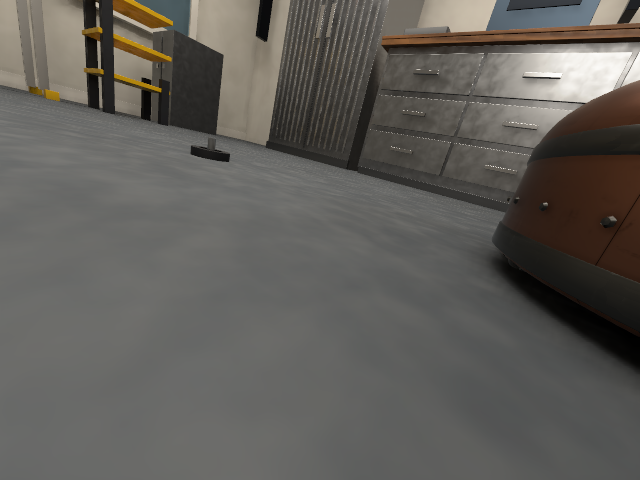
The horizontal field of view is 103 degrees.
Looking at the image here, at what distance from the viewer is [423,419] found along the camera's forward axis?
92 millimetres

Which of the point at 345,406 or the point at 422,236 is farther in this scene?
the point at 422,236

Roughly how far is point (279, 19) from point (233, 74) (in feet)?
3.23

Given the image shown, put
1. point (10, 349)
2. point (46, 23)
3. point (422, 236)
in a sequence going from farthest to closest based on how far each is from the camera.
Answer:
point (46, 23) → point (422, 236) → point (10, 349)

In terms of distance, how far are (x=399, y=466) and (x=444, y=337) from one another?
0.08 meters

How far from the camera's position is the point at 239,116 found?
13.585ft

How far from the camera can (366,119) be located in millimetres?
2361

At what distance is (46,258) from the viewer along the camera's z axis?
12.8 centimetres

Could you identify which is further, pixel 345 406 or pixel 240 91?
pixel 240 91

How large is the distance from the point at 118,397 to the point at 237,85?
15.439ft

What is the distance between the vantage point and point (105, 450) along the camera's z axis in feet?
0.21

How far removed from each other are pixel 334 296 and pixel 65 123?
92.9cm

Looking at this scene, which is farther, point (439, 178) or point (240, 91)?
point (240, 91)

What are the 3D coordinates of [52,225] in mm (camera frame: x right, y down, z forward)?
(-167, -9, 160)

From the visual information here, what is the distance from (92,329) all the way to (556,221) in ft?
1.02

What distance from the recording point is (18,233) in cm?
14.3

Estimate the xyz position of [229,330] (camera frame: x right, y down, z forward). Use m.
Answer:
(-0.039, 0.039, 0.111)

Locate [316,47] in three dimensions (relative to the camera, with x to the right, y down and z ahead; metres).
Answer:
(-0.033, -1.816, 2.419)

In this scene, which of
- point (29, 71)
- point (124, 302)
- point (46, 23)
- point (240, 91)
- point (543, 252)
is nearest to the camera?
point (124, 302)

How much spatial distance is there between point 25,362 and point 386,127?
2277 millimetres

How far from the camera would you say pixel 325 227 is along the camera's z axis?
304mm

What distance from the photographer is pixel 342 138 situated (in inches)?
93.58

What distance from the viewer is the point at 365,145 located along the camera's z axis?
2160 mm
